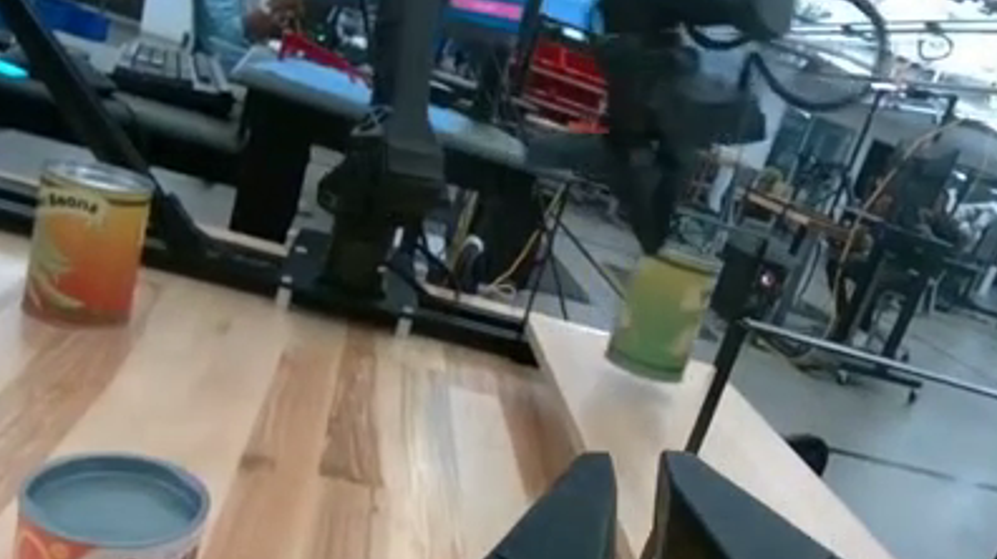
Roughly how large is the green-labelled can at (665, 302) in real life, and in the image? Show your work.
True size ≈ 11.1 cm
Opposite edges: (641, 373), (683, 251)
Size in pixels = √((683 − 641)² + (373 − 251)²) = 129 px
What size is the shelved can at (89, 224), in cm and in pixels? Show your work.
True size ≈ 11.6 cm
Opposite edges: (73, 324), (100, 165)
Size in pixels = √((100 − 73)² + (324 − 165)²) = 161 px
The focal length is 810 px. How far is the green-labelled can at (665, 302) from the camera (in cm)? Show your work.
Depth = focal length × true size / size in pixels = 810 × 11.1 / 129 = 69.7 cm
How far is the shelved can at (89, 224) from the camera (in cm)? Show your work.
Depth = focal length × true size / size in pixels = 810 × 11.6 / 161 = 58.4 cm
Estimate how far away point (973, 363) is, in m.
4.616
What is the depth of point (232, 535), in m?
0.413
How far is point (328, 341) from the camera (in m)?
0.703
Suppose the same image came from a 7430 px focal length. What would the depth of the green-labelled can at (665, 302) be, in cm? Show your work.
Depth = focal length × true size / size in pixels = 7430 × 11.1 / 129 = 639.3 cm
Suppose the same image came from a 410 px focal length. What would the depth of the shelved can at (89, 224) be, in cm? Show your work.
Depth = focal length × true size / size in pixels = 410 × 11.6 / 161 = 29.5 cm
